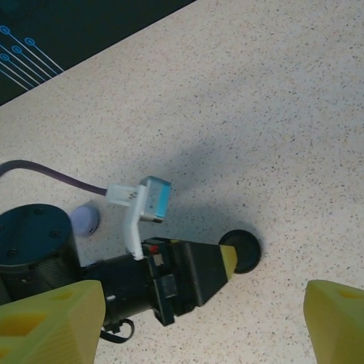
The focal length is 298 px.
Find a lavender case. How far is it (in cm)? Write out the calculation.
Position in the image: (85, 220)
Opposite edges: (82, 205), (90, 235)
Apparent size = √((90 − 82)² + (235 − 205)²) = 31 px
Actual size ≈ 4.8 cm
Depth = focal length × actual size ÷ apparent size = 298 × 4.8 ÷ 31 = 46.1 cm
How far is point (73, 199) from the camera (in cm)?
49.8
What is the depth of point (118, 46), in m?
0.60
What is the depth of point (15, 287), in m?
0.19
